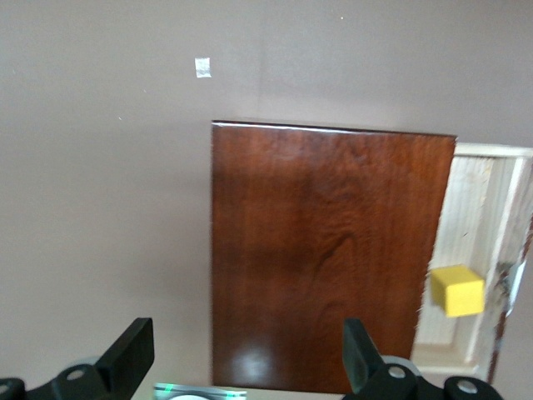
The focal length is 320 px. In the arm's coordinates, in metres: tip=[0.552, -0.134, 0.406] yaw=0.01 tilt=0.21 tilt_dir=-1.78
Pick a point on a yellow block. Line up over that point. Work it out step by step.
Yellow block: pixel (458, 287)
Going straight down, the gripper lands at: (268, 206)
Gap right in the image ≈ 0.264 m
Gap up in the image ≈ -0.144 m
Image right, in the arm's axes = (cos(yaw), sin(yaw)) = (cos(0.01), sin(0.01)) = (1.000, 0.010)
Image up, in the arm's axes = (-sin(yaw), cos(yaw)) = (-0.010, 1.000)
Move = gap right × image right + gap up × image up = 0.264 × (1.000, 0.010) + (-0.144) × (-0.010, 1.000) = (0.265, -0.141) m
New position = tip + move = (0.552, -0.134) + (0.265, -0.141) = (0.817, -0.275) m
Distance to move = √(0.265² + (-0.141)²) = 0.300 m
Already lined up (within 0.02 m)? 0.300 ≥ 0.02, so no
